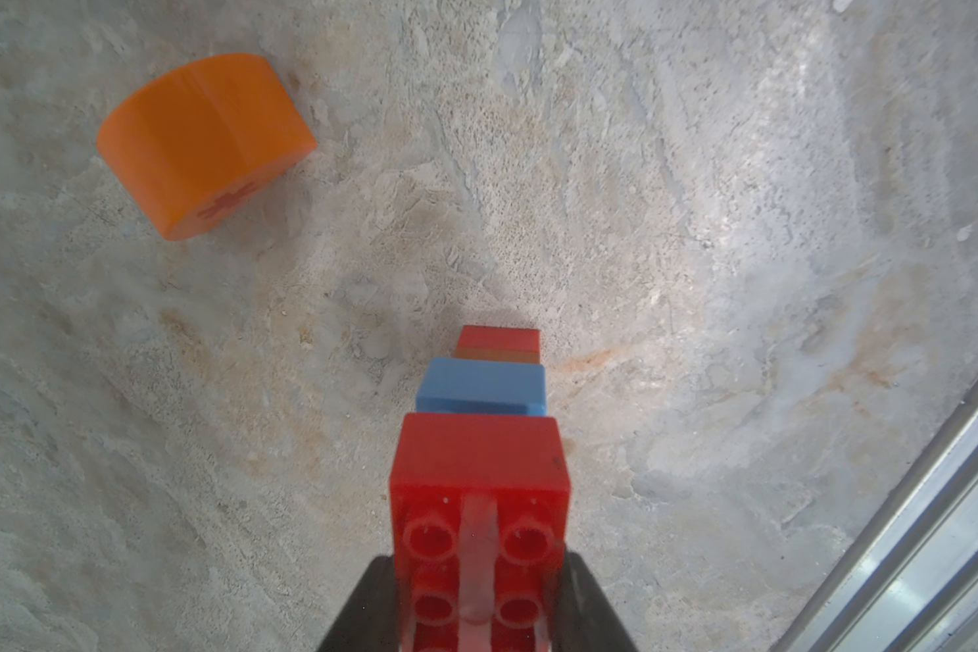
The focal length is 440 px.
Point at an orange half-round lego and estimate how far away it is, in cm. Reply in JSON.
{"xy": [206, 133], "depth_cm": 13.0}
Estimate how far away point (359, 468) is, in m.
0.213
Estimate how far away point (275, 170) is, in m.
0.152
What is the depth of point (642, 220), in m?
0.154
